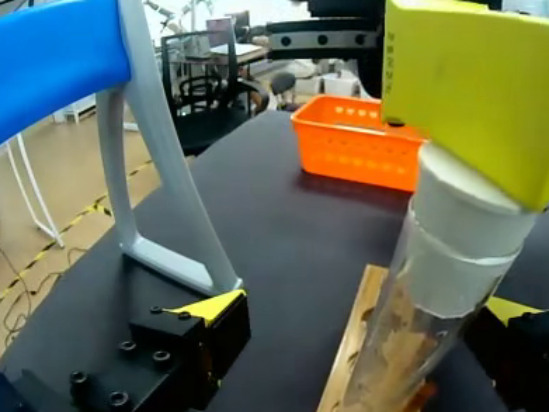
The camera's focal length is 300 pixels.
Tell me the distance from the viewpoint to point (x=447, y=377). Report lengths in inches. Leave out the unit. 7.3
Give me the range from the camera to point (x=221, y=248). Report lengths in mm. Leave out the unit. 258
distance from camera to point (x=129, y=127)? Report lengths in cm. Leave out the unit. 285.4
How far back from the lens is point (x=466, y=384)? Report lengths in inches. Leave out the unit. 6.9
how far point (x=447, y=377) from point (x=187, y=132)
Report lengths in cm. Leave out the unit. 146.7
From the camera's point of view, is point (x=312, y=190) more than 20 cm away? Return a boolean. true
